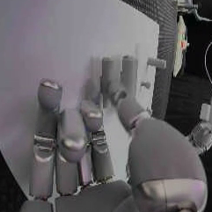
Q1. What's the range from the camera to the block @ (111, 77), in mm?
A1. About 132 millimeters.

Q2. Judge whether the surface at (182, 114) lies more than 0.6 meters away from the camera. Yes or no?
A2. yes

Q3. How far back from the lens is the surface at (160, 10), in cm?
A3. 29.6 centimeters.

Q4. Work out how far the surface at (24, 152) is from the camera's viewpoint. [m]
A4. Roughly 0.089 meters from the viewpoint.

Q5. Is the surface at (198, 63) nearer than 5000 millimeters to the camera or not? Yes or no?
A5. yes

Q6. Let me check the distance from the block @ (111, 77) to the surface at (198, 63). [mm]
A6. I'd say 2757 millimeters.

